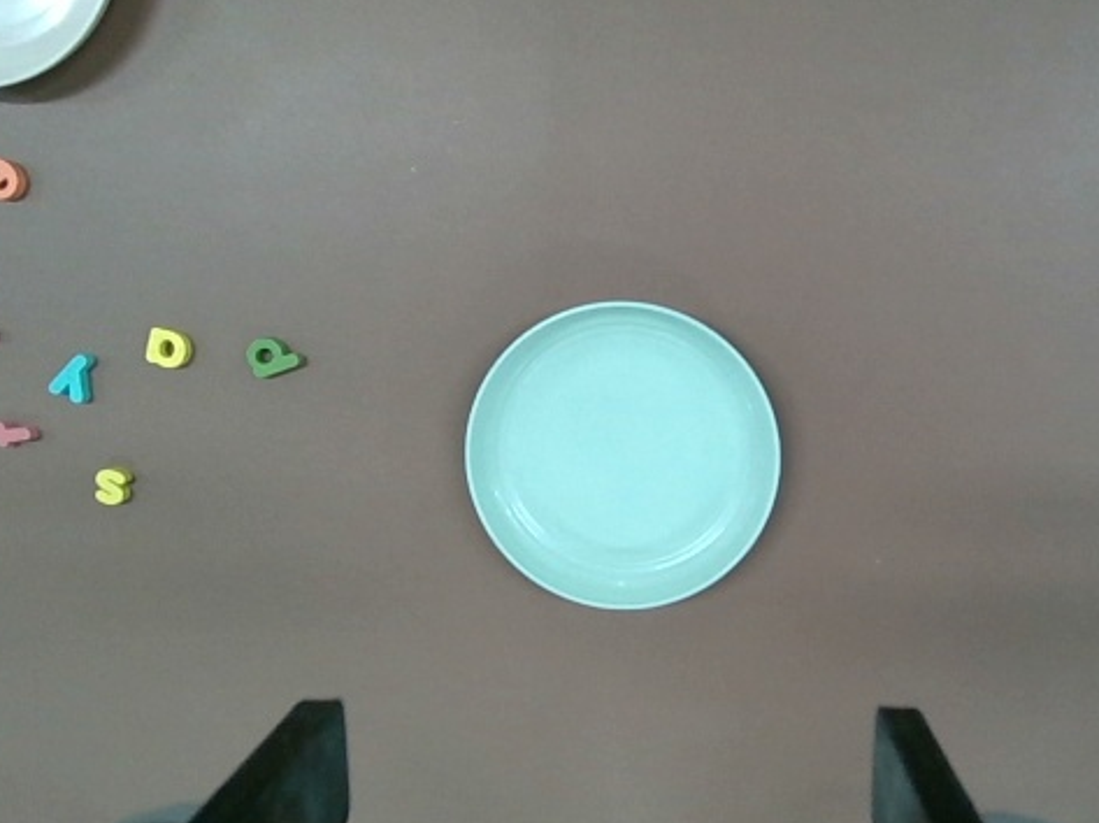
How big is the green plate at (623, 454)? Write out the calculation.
Physical size ≈ 20.0 cm
Edge pixels: (465, 456), (781, 456)
Size in the image = 781 - 465 = 316 px
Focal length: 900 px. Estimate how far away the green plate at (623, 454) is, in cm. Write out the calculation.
Depth = focal length · physical size / size in the image = 900 · 20.0 / 316 = 57.0 cm
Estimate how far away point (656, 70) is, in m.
0.552
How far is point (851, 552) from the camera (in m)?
0.598
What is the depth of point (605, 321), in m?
0.567
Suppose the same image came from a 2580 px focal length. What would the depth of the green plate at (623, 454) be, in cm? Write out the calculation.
Depth = focal length · physical size / size in the image = 2580 · 20.0 / 316 = 163.3 cm
